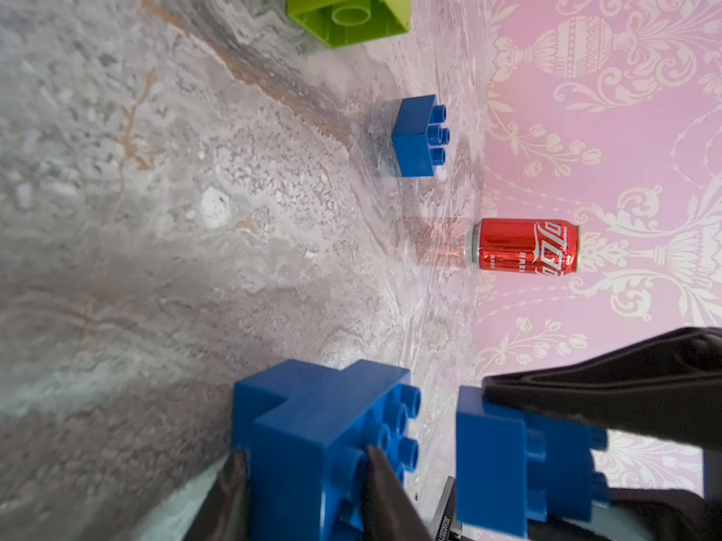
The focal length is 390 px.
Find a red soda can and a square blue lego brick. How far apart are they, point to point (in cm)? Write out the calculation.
Red soda can: pixel (522, 245), depth ≈ 48.1 cm
Square blue lego brick: pixel (526, 460), depth ≈ 11.5 cm
Gap in the image plane ≈ 20.9 cm
Depth gap = 48.1 - 11.5 = 36.6 cm
Total distance = √(gap in the image plane² + depth gap²) = √(20.9² + 36.6²) = 42.1 cm
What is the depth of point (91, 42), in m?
0.07
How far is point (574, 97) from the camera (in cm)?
58.2
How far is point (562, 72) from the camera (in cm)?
58.7
